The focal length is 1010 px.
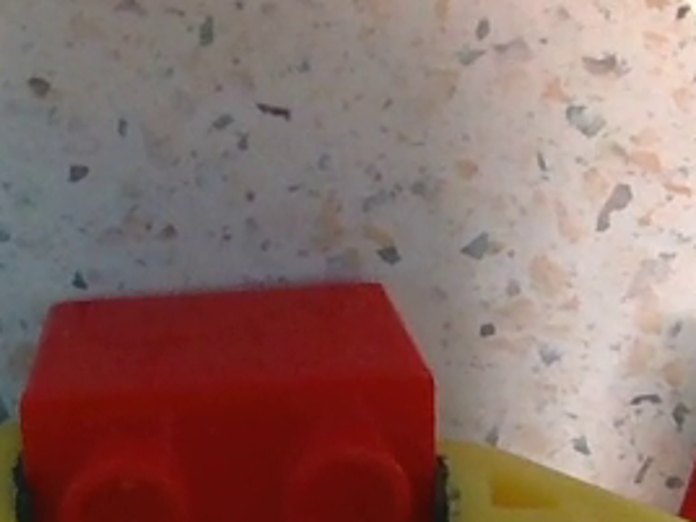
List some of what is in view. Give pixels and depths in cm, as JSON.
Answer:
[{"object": "red lego", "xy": [227, 463], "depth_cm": 7.9}]

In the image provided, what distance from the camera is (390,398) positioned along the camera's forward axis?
0.264 ft

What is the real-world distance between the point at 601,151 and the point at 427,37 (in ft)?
0.068

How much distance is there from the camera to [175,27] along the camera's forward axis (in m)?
0.087

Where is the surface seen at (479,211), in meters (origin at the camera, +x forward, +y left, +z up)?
(0.099, -0.012, 0.005)

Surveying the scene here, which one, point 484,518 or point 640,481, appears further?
point 640,481

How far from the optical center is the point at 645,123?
0.099 metres

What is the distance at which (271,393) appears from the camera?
7.8 cm

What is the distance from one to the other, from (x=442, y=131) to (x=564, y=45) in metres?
0.014

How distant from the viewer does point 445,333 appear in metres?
0.102

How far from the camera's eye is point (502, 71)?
9.5cm

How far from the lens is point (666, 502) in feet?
0.372

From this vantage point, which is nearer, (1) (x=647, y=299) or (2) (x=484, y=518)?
(2) (x=484, y=518)

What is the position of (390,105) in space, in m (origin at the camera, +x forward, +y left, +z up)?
(0.094, -0.004, 0.014)

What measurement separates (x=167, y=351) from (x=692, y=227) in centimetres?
5.4

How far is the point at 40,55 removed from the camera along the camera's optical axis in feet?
0.281

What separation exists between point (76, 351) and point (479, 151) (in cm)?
4.1
